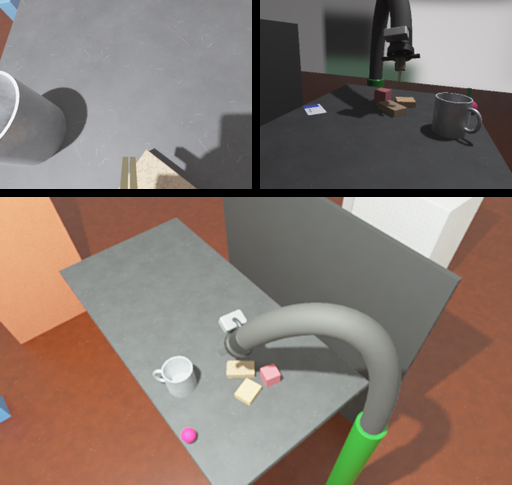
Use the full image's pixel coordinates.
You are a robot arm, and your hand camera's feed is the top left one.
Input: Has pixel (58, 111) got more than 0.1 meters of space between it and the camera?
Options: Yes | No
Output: Yes
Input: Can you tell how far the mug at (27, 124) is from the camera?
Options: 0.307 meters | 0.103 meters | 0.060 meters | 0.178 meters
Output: 0.178 meters
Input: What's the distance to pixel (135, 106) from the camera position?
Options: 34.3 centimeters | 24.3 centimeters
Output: 24.3 centimeters
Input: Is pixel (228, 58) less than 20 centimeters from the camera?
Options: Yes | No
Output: No
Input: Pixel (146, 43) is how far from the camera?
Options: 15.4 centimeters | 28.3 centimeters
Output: 28.3 centimeters
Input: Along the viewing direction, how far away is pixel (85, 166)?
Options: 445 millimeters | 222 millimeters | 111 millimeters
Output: 222 millimeters
